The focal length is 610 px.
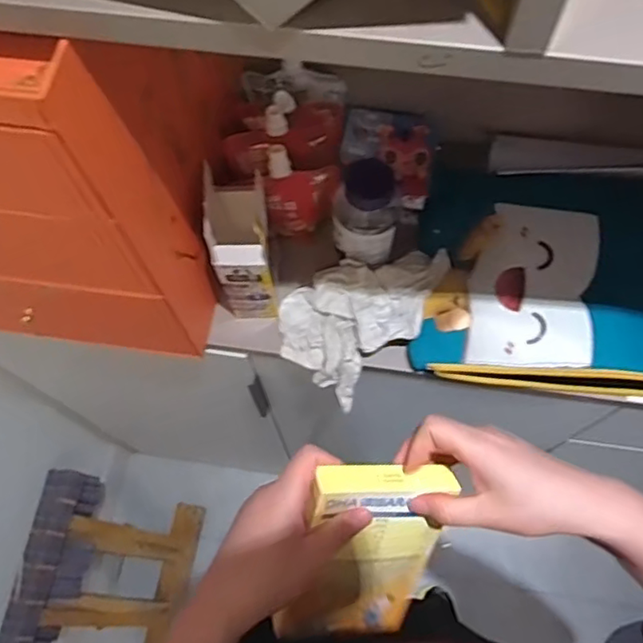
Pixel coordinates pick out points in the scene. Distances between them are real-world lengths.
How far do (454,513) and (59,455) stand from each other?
1.050 m

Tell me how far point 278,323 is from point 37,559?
0.732 m

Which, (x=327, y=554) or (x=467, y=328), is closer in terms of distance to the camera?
(x=327, y=554)

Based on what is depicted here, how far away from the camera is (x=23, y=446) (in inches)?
46.30

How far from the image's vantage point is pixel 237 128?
2.031 ft

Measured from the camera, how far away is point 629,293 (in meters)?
0.590

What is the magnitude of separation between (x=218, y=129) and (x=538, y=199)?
0.331 meters

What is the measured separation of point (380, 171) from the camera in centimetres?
56.4

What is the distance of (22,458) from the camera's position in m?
1.176

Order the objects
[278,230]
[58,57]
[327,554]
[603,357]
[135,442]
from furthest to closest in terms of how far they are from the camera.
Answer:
[135,442]
[278,230]
[603,357]
[327,554]
[58,57]

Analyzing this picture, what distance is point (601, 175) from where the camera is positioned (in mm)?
618

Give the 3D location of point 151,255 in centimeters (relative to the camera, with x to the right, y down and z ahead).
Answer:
(-12.6, -4.9, 45.6)

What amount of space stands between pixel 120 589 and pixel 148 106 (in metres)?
1.187

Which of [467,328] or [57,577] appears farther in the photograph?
[57,577]

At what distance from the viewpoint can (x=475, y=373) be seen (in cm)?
59.0

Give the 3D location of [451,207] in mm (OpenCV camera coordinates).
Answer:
(139, -122, 657)

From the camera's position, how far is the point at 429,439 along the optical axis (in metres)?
0.423

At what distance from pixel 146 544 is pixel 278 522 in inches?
38.03

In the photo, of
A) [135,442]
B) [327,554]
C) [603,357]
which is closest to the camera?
[327,554]

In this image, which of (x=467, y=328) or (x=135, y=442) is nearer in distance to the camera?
(x=467, y=328)

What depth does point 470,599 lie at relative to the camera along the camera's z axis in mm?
1347

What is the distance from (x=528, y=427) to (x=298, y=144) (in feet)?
1.929

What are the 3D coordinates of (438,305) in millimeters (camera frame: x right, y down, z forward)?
(115, -16, 604)
